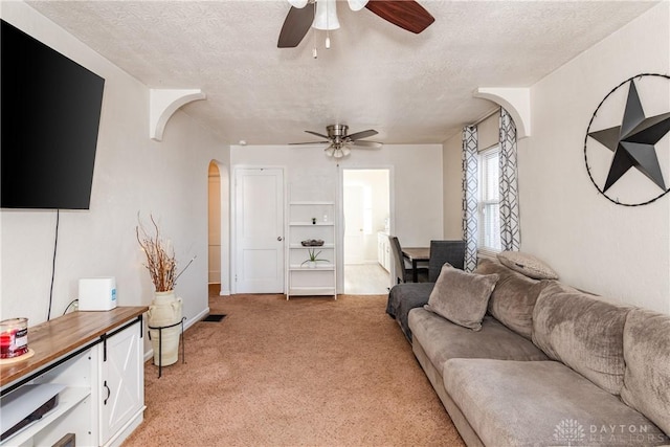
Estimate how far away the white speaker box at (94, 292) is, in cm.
202.9
